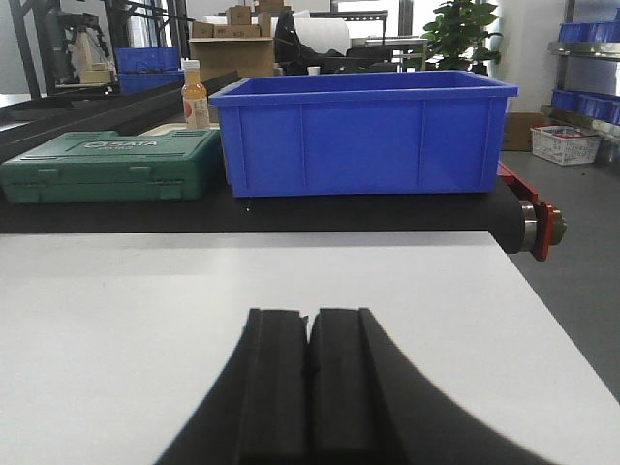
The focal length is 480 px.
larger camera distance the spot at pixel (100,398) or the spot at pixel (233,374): The spot at pixel (100,398).
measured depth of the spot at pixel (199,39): 2.600 m.
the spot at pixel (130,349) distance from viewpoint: 0.498 m.
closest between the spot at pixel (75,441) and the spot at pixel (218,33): The spot at pixel (75,441).
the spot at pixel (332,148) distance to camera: 0.773 m.
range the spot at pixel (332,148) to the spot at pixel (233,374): 0.697 m.
